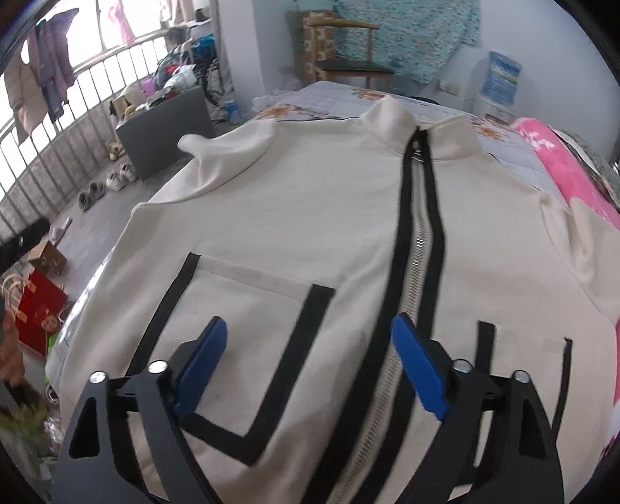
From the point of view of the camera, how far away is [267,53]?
3.914ft

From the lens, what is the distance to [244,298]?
16.4cm

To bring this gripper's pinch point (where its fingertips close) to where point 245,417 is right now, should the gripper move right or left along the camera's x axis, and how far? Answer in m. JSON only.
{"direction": "left", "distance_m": 0.038}

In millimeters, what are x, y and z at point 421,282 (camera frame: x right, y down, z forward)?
(84, 19, 161)

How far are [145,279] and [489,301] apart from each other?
29.0 centimetres

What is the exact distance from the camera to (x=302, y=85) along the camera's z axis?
1.58 m

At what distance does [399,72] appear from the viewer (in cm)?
128.4

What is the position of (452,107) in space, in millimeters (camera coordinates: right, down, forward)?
(1138, -1167, 1334)

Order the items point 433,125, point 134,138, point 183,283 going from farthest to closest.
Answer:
1. point 134,138
2. point 433,125
3. point 183,283

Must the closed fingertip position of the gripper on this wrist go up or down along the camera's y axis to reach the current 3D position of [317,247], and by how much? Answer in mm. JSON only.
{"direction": "up", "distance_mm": 44}

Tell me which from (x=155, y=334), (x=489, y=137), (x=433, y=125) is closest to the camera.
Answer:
(x=155, y=334)

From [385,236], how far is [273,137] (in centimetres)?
19.7

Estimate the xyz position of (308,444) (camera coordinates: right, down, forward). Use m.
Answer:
(0.001, 0.103, 0.102)

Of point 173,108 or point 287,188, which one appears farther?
point 173,108

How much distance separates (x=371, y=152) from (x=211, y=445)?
0.33 metres

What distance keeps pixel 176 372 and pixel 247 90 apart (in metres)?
1.86

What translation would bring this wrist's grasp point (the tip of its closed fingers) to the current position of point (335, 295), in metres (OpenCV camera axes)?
(0.018, -0.010, 0.033)

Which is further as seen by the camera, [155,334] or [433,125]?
[433,125]

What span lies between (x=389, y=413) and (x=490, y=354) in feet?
0.29

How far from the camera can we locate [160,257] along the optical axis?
0.19 meters

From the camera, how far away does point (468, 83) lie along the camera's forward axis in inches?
44.15

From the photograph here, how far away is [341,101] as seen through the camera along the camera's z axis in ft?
1.37

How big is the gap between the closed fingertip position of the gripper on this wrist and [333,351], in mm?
28

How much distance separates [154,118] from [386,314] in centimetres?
146.8

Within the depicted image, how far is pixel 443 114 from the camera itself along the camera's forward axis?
0.40 m

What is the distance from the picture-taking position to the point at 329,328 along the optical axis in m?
0.15

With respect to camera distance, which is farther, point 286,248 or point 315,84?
point 315,84
